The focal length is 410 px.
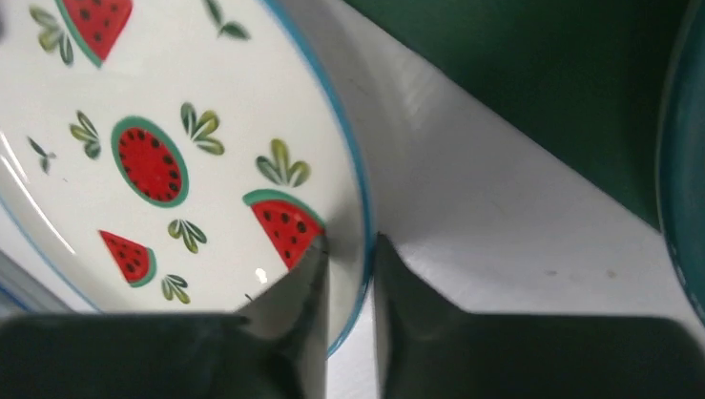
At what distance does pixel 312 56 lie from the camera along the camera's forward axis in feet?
0.414

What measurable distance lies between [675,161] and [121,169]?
0.642ft

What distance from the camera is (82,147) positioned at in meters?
0.185

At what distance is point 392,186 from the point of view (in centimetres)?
14.1

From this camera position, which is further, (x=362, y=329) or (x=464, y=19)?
(x=362, y=329)

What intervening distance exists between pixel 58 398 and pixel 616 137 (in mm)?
122

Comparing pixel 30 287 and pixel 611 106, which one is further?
pixel 30 287

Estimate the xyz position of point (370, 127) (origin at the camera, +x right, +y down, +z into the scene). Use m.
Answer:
(0.006, -0.023, 0.133)

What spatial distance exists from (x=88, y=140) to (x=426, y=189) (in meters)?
0.150

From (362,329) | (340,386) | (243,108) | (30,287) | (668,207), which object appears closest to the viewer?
(668,207)

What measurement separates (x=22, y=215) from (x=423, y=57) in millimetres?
230

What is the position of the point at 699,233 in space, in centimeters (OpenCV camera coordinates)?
(7.6, 0.7, 8.8)

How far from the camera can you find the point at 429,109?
123 millimetres

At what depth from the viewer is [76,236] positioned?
0.725ft

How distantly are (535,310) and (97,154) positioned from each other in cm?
19.1

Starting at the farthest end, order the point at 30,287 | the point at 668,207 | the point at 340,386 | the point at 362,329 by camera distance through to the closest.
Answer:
the point at 30,287 > the point at 340,386 > the point at 362,329 > the point at 668,207

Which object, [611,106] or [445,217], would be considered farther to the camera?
[445,217]

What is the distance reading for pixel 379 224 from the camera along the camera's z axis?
15.0cm

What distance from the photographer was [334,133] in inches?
5.25

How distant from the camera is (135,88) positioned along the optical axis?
15.6cm

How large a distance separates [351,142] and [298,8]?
1.73 inches

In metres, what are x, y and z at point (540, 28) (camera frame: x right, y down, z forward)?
(0.047, -0.043, 0.101)

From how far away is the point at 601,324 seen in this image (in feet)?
0.112
